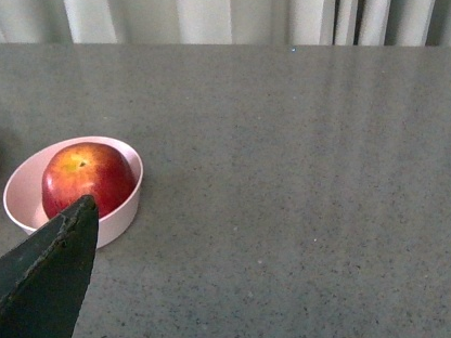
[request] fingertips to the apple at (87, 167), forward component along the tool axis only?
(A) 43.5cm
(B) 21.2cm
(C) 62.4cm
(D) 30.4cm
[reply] B
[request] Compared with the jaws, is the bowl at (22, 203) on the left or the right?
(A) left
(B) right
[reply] A
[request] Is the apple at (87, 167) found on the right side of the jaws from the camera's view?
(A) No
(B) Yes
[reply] A
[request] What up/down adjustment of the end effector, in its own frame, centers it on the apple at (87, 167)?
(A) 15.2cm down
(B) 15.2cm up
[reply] A
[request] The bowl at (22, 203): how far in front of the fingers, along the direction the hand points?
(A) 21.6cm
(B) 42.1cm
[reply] A
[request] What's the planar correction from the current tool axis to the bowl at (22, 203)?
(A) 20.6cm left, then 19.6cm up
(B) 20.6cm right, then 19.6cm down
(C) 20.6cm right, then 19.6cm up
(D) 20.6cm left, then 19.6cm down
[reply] D
